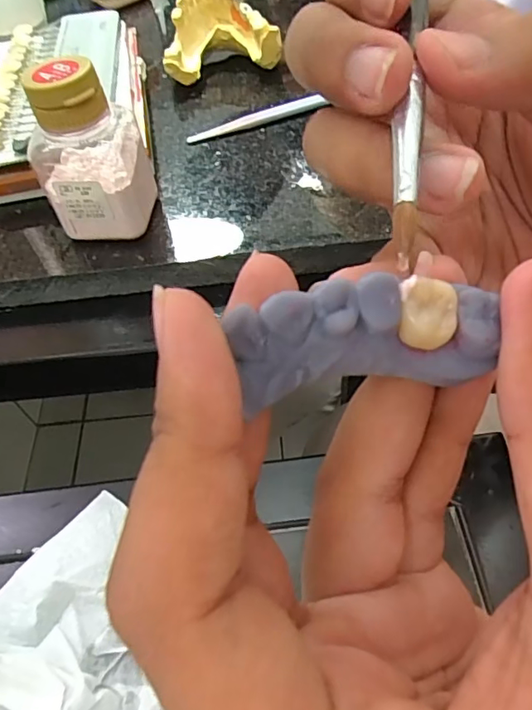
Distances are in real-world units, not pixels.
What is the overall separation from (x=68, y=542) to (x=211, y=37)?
30.7 cm

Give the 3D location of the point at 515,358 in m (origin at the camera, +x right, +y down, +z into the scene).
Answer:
(0.038, 0.001, 0.079)

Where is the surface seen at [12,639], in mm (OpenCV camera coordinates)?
(-100, 112, 208)

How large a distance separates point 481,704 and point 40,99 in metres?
0.23

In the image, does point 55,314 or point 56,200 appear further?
point 55,314

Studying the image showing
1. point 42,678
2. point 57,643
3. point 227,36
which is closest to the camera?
point 42,678

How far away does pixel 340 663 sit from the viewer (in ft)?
0.25

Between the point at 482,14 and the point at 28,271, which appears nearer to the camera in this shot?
the point at 482,14

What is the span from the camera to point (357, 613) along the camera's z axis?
93 mm

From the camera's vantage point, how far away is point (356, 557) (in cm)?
9.9

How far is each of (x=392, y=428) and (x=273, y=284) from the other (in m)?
0.04

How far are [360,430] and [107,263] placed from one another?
0.594 feet

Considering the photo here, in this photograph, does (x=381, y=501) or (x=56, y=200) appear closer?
(x=381, y=501)

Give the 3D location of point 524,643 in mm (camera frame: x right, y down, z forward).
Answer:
(37, 42, 76)

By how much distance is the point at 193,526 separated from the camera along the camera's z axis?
6.4 cm

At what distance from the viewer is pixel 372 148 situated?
4.07 inches

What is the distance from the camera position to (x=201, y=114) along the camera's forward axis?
1.029 feet

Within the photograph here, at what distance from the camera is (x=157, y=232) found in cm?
25.5

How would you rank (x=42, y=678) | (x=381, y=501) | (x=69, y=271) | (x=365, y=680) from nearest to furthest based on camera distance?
(x=365, y=680) < (x=381, y=501) < (x=42, y=678) < (x=69, y=271)

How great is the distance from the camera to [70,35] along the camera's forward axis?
0.33 metres

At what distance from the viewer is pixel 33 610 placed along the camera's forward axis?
21.2 centimetres

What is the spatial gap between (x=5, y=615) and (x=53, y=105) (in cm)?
20.2

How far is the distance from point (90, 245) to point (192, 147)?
0.09 m
